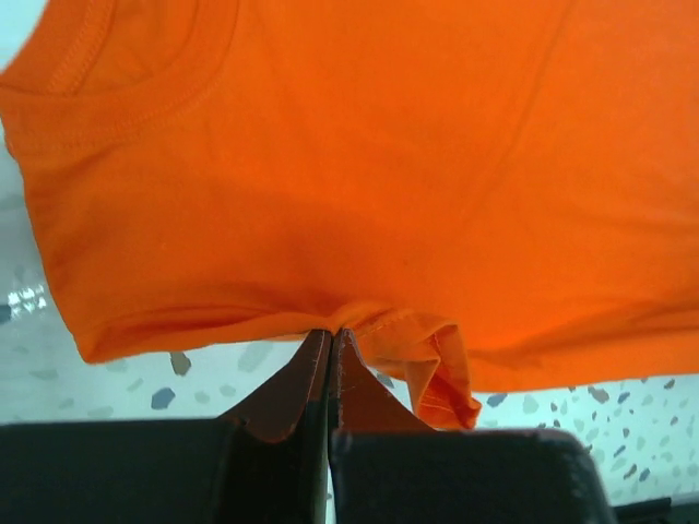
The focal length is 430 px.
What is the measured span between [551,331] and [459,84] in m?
0.212

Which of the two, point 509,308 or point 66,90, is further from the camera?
point 509,308

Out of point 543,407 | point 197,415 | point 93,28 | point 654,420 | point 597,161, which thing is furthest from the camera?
point 654,420

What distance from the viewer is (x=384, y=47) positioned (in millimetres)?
267

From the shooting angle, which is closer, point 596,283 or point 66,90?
point 66,90

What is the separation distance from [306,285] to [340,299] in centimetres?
2.5

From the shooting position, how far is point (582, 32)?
31.3 cm

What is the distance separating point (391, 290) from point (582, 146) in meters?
0.193

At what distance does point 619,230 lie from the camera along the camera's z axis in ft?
1.183

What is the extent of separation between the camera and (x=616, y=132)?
0.342 metres

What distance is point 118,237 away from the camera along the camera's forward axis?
238 millimetres

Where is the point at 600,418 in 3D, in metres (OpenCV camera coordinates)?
(0.230, 0.145, 0.398)

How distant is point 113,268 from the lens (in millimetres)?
240

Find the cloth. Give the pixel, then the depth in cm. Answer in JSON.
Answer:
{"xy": [360, 197], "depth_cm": 27.7}

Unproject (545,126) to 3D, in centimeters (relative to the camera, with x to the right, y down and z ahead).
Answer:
(14.2, -10.5, 31.7)

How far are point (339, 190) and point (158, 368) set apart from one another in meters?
0.158

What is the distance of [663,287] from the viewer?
39.2 centimetres

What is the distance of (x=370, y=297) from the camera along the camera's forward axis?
0.293 meters
